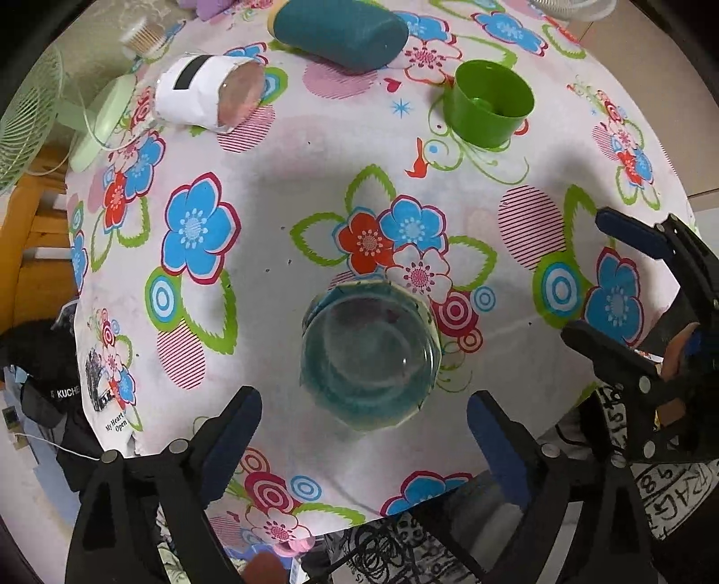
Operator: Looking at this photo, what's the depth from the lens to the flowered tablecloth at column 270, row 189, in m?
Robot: 0.174 m.
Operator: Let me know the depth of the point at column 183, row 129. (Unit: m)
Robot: 0.177 m.
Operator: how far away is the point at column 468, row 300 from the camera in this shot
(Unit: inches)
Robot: 6.6 in.
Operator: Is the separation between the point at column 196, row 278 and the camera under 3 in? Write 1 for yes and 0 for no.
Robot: 0
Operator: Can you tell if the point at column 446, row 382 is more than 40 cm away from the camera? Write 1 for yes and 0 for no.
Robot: 0
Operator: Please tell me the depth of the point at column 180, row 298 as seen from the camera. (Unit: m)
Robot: 0.190 m.
